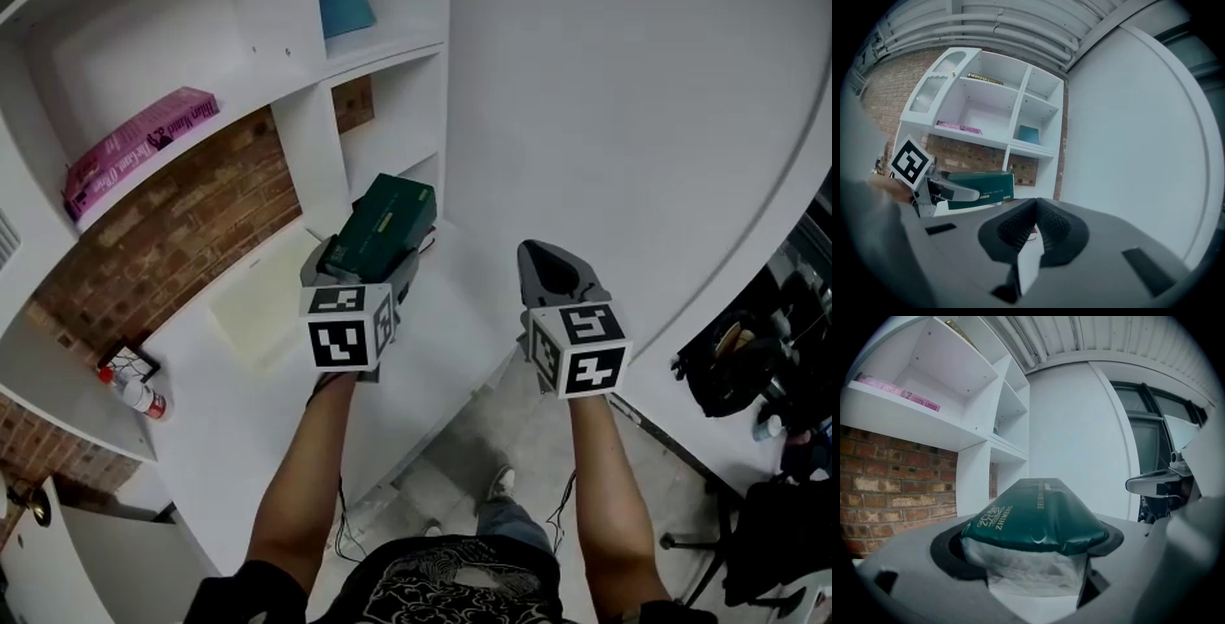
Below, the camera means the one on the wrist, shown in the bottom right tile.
Taking the point at [999, 424] as the reference, the point at [1076, 448] is farther away by 11cm.
The distance from the point at [1076, 448] to the point at [967, 521] is 84cm.
Comparing the point at [1009, 483] and the point at [967, 521], the smaller distance from the camera belongs to the point at [967, 521].
Of the point at [977, 418] and the point at [949, 473], the one sitting further away is the point at [949, 473].
Seen from the camera, the point at [1069, 389] lies at a depth of 80cm.
